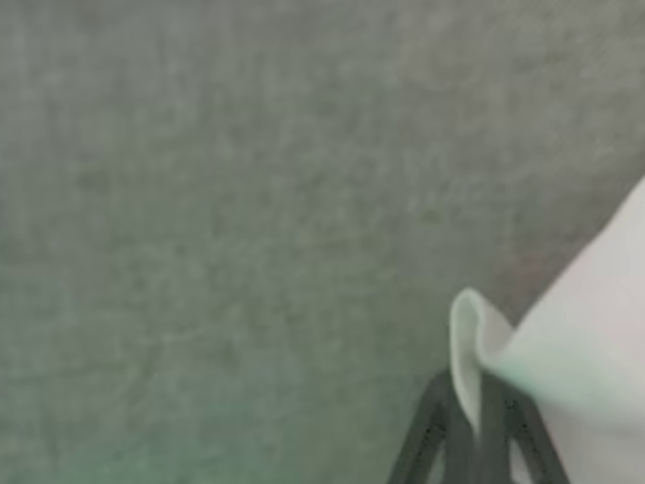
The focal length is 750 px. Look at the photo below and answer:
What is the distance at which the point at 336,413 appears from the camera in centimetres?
10.3

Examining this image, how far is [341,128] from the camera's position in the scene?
10.2 centimetres

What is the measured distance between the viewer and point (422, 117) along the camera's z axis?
0.330 feet

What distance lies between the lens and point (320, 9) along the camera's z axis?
0.10 meters

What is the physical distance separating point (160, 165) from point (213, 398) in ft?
0.10

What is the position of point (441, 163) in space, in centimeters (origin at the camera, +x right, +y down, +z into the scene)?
(1.6, -1.1, 10.0)

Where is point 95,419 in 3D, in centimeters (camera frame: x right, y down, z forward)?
(-2.9, 2.3, 10.6)

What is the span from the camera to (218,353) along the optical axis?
0.342ft

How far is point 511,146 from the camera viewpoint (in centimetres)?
9.9

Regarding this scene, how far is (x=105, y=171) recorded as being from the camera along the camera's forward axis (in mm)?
105

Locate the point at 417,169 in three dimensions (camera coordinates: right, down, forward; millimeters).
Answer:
(13, -10, 101)

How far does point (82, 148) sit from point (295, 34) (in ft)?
0.10

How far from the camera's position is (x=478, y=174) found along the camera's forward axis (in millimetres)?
100

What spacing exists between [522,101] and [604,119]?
12 millimetres

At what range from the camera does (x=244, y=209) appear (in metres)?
0.10

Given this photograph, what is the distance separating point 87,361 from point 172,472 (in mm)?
18

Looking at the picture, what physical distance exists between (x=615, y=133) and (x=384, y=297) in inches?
1.53
